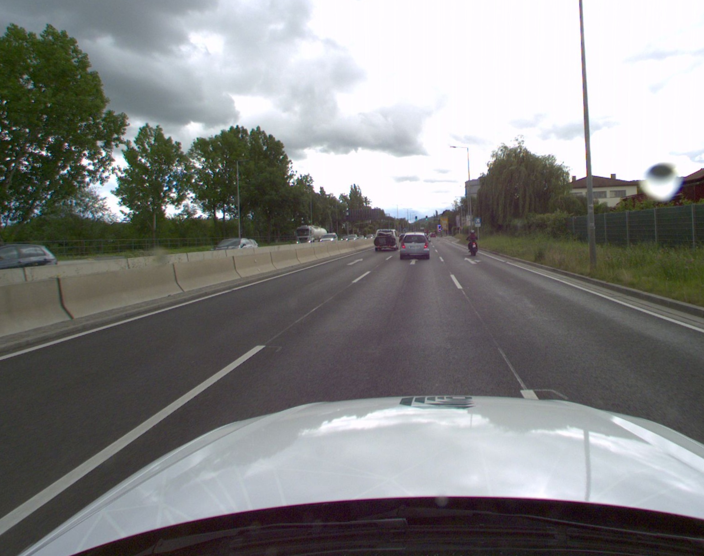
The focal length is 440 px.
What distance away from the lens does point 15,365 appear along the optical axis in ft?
19.9

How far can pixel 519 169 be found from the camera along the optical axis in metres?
47.8

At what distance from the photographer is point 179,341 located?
23.0ft

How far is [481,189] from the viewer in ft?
178

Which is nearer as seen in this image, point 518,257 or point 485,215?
point 518,257

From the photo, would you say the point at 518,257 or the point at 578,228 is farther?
the point at 578,228

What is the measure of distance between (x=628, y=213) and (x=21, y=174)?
1648 inches

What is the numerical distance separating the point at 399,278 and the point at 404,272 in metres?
2.44

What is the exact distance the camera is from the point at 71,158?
40.7m

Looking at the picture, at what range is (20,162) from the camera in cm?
3673

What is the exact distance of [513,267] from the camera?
18.6m

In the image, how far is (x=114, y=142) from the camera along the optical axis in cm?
4205

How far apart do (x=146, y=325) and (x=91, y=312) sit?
5.19 ft

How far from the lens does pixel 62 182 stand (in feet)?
136

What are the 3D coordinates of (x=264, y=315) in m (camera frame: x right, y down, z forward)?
(-1.57, 0.66, 9.02)

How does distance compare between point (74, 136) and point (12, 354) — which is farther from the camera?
point (74, 136)

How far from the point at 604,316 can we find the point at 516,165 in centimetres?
4321

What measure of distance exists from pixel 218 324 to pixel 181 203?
5193 cm

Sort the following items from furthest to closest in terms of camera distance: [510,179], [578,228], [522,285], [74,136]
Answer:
[510,179] > [74,136] > [578,228] > [522,285]

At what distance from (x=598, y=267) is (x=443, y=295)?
5.91 m

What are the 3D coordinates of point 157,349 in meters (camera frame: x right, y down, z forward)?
(-2.51, 0.90, 6.67)

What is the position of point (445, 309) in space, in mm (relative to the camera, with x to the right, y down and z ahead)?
(1951, 617, 8879)

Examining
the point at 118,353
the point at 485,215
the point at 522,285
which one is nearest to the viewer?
the point at 118,353
